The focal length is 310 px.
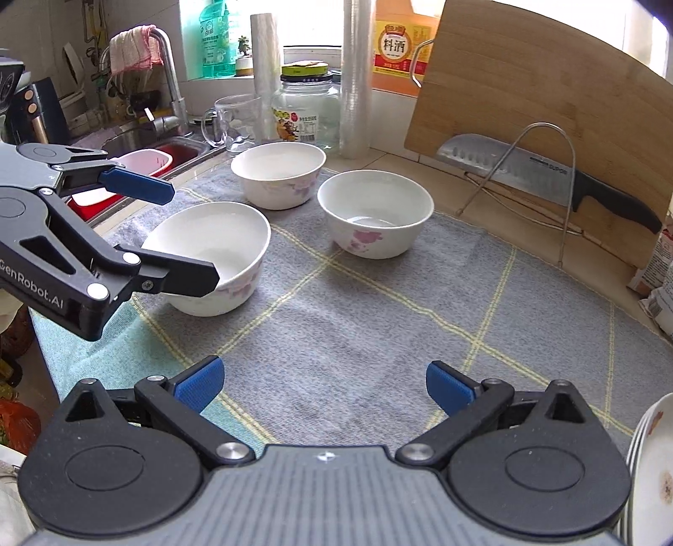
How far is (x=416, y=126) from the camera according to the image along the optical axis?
1.135ft

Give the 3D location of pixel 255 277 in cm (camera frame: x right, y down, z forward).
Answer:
(-5.3, -0.8, 23.4)

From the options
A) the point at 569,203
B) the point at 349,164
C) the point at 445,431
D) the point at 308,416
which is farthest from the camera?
the point at 349,164

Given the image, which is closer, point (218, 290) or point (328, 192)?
point (218, 290)

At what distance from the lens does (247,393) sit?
0.668 feet

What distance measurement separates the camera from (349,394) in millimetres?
203

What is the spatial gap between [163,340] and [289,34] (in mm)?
739

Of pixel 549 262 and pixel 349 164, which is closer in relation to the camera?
pixel 549 262

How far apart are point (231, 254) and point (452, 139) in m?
0.281

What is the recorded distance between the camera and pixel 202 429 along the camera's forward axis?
61 mm

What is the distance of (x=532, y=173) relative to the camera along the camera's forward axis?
0.907ft

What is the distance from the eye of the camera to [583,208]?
25.3cm

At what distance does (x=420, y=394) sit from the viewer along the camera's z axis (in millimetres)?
202

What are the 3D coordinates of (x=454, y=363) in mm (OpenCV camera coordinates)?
(98, 57, 217)

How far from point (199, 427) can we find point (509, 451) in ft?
0.217

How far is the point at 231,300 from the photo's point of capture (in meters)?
0.226

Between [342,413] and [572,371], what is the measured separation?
0.205 m

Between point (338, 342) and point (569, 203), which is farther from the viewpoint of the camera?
point (569, 203)

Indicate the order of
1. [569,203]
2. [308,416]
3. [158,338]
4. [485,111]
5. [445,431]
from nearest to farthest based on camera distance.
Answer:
[445,431] < [308,416] < [158,338] < [569,203] < [485,111]

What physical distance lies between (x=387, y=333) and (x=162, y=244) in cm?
20.4

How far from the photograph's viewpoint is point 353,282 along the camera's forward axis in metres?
0.275

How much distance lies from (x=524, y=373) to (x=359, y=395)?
136 millimetres

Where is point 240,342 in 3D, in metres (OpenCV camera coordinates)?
(-0.065, 0.042, 0.231)
